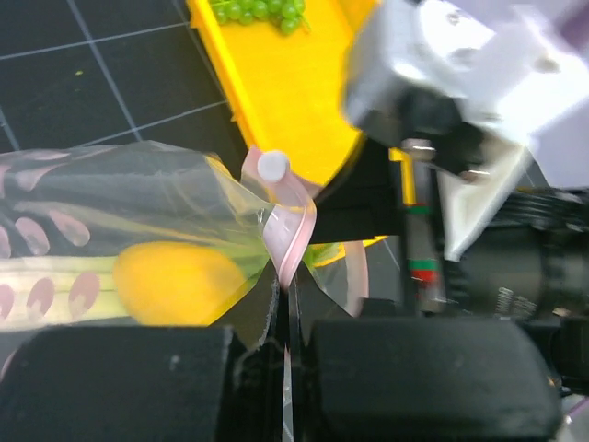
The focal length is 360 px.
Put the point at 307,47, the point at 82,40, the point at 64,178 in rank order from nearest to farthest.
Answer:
the point at 64,178 → the point at 82,40 → the point at 307,47

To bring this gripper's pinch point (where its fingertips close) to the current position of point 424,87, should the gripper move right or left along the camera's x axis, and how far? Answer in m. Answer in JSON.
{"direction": "right", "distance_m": 0.036}

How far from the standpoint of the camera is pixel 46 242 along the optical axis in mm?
315

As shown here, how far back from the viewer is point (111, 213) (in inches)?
12.91

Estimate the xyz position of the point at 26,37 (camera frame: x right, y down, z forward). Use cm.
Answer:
(-26.8, -18.5, 35.6)

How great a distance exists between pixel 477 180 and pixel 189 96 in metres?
0.369

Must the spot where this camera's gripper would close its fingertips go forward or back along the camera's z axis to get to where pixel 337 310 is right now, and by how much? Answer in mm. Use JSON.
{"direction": "back", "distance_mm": 57}

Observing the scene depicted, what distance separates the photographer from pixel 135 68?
389 millimetres

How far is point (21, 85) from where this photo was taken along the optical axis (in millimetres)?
345

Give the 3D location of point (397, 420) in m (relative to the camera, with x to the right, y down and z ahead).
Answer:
(0.008, 0.016, 0.029)

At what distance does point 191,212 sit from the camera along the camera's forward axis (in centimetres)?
32.6

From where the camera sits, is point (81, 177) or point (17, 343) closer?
point (17, 343)

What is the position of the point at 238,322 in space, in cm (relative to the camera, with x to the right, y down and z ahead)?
(-1.3, 2.3, 8.5)

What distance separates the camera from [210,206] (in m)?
0.327

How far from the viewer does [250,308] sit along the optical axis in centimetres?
9.5

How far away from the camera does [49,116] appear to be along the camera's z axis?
34.7 centimetres

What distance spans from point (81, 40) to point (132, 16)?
64 millimetres

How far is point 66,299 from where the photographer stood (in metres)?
0.303

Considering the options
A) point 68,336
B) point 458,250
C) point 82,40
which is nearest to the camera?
point 68,336

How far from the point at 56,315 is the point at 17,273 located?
0.161 feet

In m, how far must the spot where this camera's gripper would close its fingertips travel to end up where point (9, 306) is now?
0.274

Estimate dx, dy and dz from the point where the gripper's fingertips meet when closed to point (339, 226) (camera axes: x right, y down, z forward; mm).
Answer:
(30, -16, 71)

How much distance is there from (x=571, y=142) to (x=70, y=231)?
718 millimetres

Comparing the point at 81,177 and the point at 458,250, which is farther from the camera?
the point at 81,177

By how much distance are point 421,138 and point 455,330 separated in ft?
0.241

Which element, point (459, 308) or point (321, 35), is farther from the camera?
point (321, 35)

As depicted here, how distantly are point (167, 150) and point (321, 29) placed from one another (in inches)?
11.10
